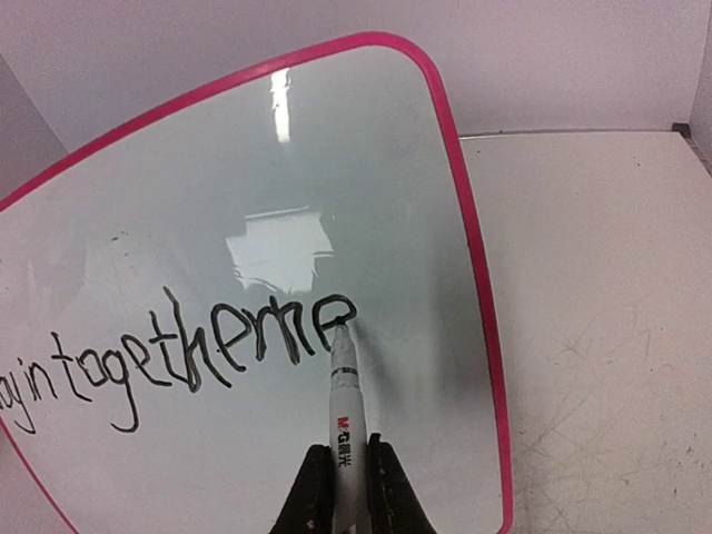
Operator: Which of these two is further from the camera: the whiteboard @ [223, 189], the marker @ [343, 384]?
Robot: whiteboard
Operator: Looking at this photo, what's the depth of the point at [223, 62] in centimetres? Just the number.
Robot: 48.1
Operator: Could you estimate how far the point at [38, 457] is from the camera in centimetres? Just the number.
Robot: 20.2
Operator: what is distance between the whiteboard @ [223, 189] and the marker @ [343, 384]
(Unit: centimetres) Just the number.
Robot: 9.0
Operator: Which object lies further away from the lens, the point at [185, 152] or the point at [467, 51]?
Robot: point at [467, 51]
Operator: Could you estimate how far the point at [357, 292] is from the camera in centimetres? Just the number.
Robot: 15.2
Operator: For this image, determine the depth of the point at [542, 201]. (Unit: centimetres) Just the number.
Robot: 36.6
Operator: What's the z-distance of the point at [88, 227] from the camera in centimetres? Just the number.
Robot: 15.5
